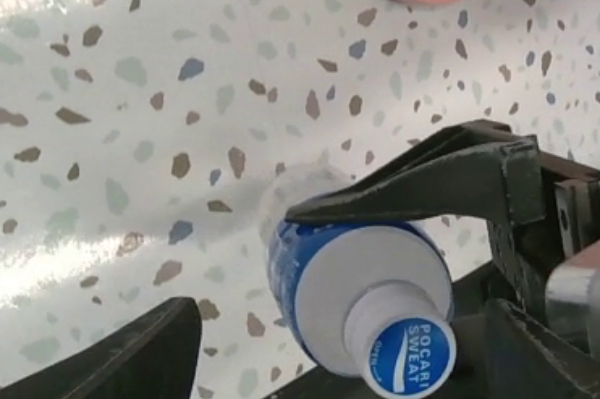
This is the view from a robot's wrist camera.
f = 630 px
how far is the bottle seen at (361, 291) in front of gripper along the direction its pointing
3.9 centimeters.
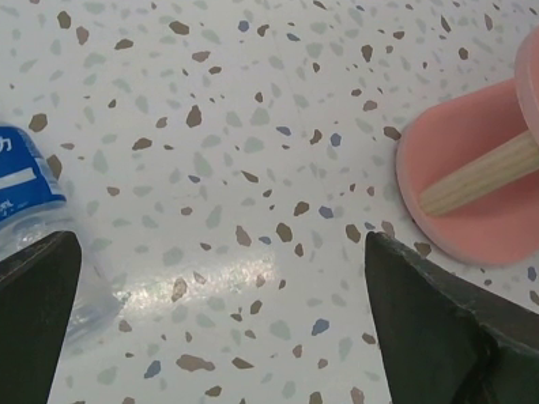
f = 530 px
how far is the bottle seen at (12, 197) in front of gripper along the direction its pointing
14.5 centimeters.
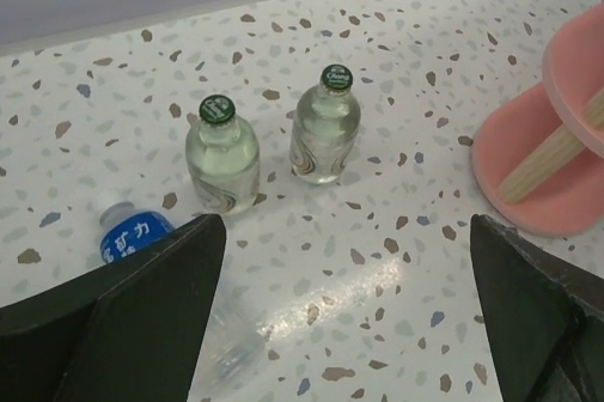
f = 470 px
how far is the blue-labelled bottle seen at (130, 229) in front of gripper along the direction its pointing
13.6 centimeters.
